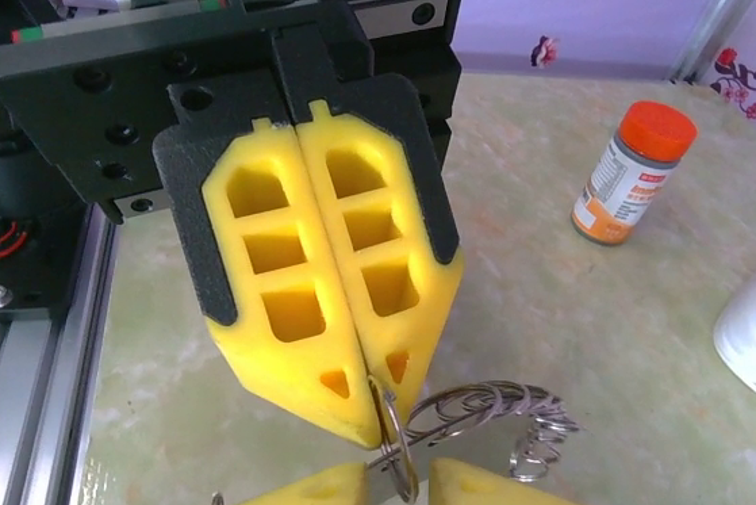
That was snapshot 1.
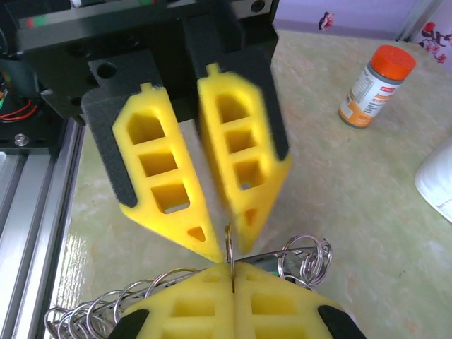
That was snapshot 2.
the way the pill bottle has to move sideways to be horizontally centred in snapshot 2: left.
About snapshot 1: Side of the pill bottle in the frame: right.
